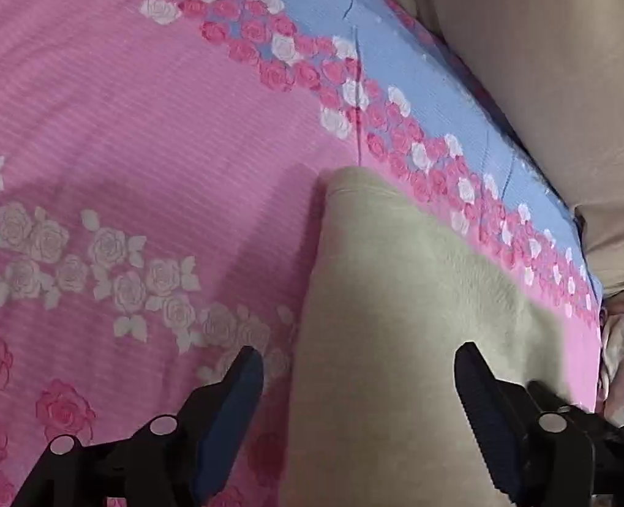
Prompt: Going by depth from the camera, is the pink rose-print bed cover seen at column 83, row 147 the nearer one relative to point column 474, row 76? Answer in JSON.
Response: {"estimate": true}

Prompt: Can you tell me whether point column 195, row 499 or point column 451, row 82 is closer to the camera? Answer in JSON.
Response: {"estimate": "point column 195, row 499"}

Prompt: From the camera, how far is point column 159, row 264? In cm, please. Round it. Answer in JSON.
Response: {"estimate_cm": 21}

